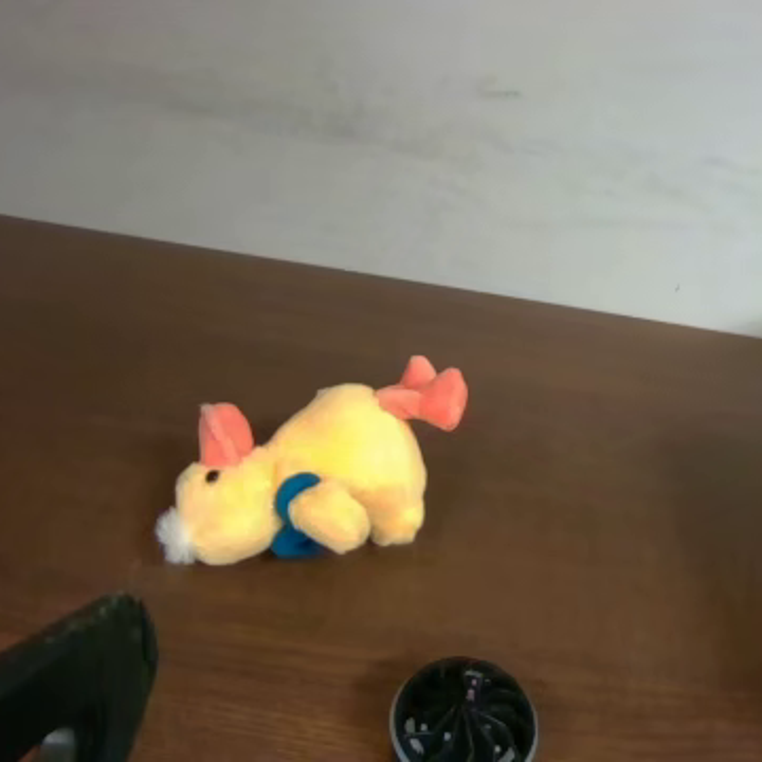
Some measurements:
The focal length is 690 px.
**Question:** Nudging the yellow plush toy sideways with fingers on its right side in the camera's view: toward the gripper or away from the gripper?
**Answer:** away from the gripper

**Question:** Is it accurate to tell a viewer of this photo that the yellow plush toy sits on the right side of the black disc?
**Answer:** no

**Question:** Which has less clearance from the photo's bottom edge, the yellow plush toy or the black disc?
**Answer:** the black disc

